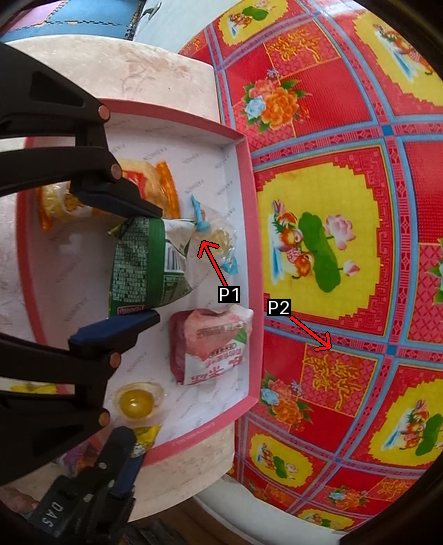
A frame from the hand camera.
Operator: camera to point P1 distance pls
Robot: 15.3 cm.
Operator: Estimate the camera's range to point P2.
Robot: Maybe 13.7 cm.
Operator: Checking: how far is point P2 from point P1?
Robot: 13.1 cm or so.
